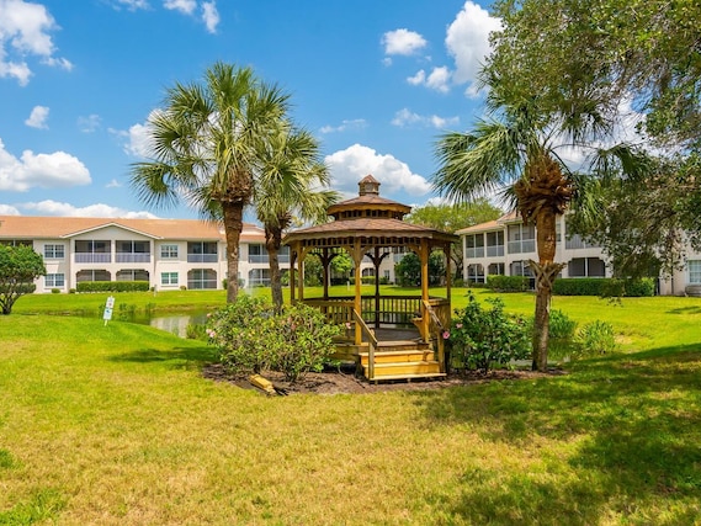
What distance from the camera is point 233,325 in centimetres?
991

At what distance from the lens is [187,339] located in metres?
19.0

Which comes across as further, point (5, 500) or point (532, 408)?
point (532, 408)

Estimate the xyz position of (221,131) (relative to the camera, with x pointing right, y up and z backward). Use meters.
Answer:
(-3.19, 3.26, -11.91)

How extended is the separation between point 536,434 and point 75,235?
157ft

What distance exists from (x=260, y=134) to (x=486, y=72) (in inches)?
219

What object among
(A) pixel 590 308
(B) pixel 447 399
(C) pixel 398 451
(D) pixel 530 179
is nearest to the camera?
(C) pixel 398 451

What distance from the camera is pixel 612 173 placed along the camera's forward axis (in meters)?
10.7

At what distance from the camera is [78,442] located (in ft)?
19.8

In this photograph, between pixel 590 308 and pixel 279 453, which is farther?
pixel 590 308

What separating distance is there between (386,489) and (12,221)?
52.8 m

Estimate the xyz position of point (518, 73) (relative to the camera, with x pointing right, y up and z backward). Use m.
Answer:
(3.06, 3.46, -8.62)

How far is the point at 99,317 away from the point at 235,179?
18873mm

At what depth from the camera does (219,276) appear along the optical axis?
50654 millimetres

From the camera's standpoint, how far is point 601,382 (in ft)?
29.0

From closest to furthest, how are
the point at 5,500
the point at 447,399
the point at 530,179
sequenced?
the point at 5,500 < the point at 447,399 < the point at 530,179

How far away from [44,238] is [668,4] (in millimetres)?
50070

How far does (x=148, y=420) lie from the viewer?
6973 mm

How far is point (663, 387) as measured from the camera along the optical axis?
8.12 meters

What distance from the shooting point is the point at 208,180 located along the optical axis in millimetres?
12475

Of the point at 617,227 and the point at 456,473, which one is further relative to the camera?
the point at 617,227

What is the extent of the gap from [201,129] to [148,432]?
8231 millimetres

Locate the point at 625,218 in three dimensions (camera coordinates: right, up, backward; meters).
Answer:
(6.55, 1.06, -11.18)
